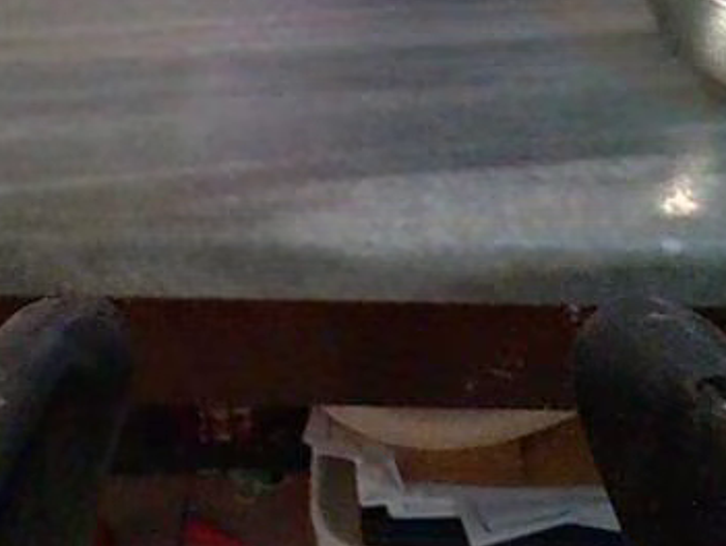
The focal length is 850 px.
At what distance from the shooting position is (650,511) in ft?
0.28

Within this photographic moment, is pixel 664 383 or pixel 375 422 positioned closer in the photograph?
pixel 664 383

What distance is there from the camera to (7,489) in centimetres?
6.3

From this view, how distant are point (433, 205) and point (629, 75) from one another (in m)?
0.08

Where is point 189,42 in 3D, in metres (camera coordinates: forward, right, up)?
(0.218, -0.045, 0.060)

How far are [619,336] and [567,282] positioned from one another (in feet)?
0.24

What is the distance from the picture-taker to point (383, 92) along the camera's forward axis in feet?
0.67

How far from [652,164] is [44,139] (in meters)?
0.13

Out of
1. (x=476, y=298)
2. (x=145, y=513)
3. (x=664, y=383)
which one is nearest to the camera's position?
(x=664, y=383)

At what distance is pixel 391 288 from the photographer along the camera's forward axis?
0.17 metres

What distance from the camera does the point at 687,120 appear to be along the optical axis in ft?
0.66

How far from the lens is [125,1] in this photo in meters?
0.24

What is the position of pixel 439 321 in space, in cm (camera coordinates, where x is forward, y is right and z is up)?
(17.0, 1.5, -1.0)

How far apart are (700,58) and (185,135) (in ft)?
0.40

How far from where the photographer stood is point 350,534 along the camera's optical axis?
2.150 feet

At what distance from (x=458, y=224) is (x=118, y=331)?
8.7 cm

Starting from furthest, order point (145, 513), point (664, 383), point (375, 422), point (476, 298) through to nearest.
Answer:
1. point (145, 513)
2. point (375, 422)
3. point (476, 298)
4. point (664, 383)

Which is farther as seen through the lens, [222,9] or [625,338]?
[222,9]

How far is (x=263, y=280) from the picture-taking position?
165 mm

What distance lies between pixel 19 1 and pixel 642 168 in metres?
0.17

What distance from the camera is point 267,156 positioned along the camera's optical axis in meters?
0.18

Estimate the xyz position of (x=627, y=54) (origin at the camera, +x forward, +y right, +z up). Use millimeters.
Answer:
(222, 68, 56)

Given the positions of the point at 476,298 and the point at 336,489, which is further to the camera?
the point at 336,489
